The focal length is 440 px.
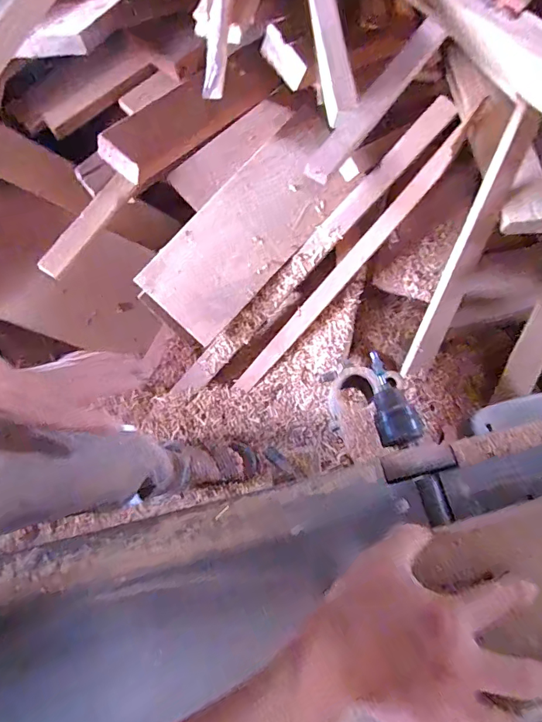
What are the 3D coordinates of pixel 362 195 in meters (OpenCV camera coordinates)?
(0.201, -0.365, 0.968)

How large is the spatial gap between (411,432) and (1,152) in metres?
1.056

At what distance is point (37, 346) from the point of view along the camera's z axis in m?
1.095

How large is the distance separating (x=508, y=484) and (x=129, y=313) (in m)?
0.952

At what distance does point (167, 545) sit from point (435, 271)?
0.873 metres

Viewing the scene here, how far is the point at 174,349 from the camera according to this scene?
1.146m

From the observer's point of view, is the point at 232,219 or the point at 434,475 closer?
the point at 434,475

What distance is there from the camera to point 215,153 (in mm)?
967

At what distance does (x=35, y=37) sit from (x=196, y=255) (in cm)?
45.5

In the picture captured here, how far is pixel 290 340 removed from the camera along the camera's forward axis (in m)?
1.036

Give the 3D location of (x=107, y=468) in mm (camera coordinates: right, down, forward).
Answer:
(-222, 146, 593)

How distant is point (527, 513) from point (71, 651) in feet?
1.475

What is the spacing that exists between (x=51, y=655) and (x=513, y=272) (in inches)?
50.54

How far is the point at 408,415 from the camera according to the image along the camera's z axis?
50.7 cm

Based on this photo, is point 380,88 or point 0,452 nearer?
point 0,452

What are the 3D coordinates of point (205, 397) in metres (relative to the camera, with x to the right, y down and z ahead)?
(-0.160, 0.089, 1.063)

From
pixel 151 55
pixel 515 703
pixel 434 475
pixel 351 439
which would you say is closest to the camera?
pixel 515 703

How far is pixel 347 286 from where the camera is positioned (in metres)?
1.009

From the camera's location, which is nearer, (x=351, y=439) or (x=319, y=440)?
(x=351, y=439)

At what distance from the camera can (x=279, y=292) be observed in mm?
1003

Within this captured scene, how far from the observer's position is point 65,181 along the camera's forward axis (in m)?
1.040

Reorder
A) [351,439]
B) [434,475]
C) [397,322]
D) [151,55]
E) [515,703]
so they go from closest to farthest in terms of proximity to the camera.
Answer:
[515,703] < [434,475] < [351,439] < [151,55] < [397,322]

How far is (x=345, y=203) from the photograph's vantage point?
97.4 cm
